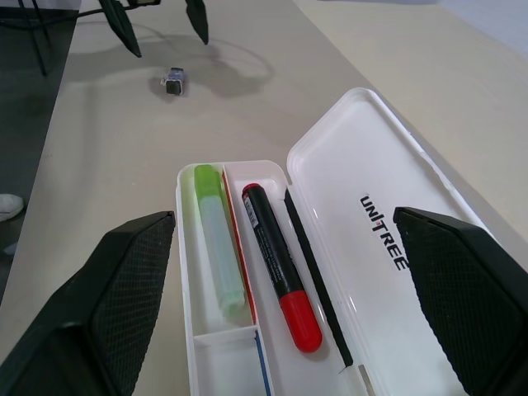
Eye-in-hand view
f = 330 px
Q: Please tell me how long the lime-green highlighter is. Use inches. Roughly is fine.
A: 5 inches
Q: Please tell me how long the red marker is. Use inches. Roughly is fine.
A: 5 inches
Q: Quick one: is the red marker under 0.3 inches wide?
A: No
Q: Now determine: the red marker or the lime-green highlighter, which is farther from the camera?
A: The lime-green highlighter
